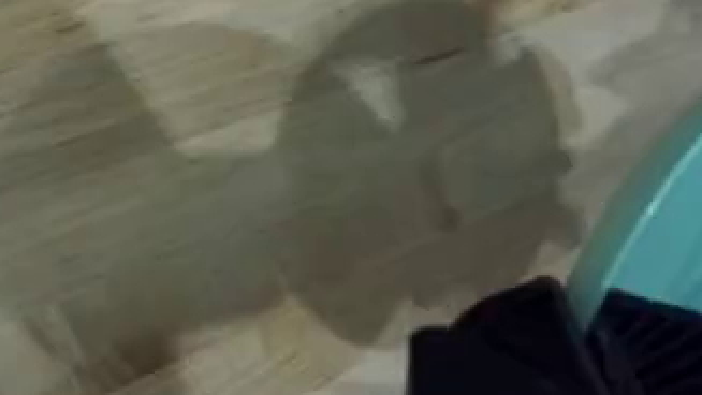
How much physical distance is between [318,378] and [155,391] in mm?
82

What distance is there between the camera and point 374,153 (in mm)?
391

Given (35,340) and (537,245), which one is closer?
(35,340)

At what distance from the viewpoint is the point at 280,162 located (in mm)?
366

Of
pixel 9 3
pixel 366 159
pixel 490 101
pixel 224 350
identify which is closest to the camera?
pixel 9 3

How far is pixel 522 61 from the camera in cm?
43.2

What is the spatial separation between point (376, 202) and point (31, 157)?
0.529 feet

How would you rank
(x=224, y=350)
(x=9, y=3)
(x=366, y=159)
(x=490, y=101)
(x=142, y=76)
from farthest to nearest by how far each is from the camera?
(x=490, y=101) → (x=366, y=159) → (x=224, y=350) → (x=142, y=76) → (x=9, y=3)

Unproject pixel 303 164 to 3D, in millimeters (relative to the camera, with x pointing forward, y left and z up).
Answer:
(372, 22, 16)

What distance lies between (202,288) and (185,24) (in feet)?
0.377

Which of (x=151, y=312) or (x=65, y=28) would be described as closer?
(x=65, y=28)

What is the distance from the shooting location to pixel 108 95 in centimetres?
32.6

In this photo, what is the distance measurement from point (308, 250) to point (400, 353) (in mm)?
81

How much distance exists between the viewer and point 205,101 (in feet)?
1.134

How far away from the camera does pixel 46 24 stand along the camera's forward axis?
1.024ft

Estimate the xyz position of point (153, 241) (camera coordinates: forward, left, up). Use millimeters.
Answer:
(340, 85, -19)

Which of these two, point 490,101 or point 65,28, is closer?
point 65,28

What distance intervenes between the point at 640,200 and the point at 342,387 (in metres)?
0.250

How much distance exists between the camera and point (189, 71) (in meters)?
0.341

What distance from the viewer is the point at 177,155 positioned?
342mm

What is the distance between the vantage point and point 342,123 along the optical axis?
380mm

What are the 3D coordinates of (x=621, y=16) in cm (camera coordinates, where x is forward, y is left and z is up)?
(46.7, -16.2, 10.9)

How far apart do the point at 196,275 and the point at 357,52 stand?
5.14 inches
